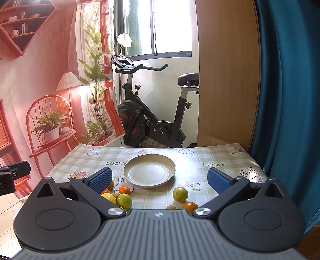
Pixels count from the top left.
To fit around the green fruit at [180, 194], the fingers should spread 0.044 m.
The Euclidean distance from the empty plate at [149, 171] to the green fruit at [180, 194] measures 0.172 m.
